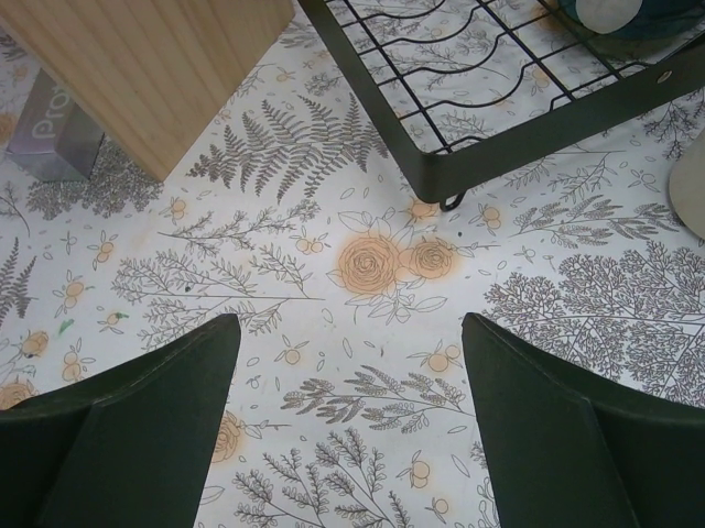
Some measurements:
1. If this image were split down the middle into two tiles, which tile would hold the silver toothpaste box at 55,142, left or right?
Left
2. Pushing the silver toothpaste box at 55,142 from its right side in the image, would it travel toward the middle or the edge of the photo?
The edge
